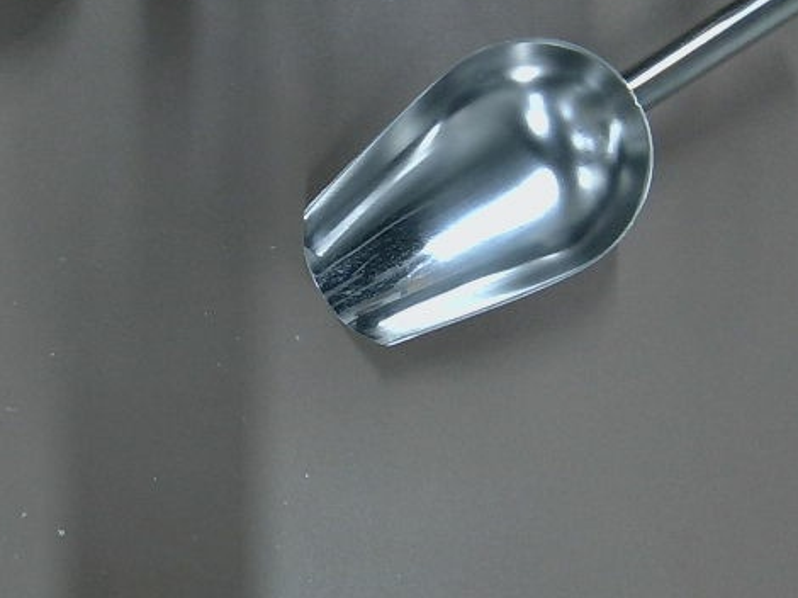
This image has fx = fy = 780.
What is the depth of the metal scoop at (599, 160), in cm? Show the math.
Real size: about 8.0 cm
Endpoints: (549, 41), (628, 227)
Apparent size = sqrt((628 - 549)^2 + (227 - 41)^2) = 202 px
Depth = focal length * real size / apparent size = 780 * 8.0 / 202 = 30.9 cm
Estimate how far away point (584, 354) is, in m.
0.346
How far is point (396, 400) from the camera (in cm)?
35.3
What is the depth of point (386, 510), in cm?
35.4
